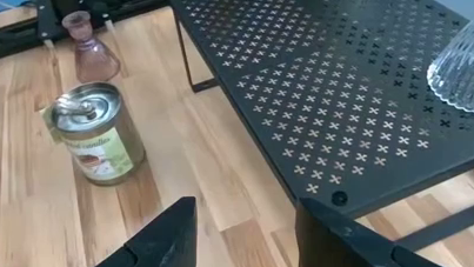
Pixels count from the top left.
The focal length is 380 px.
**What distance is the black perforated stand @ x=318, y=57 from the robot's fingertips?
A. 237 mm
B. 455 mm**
A

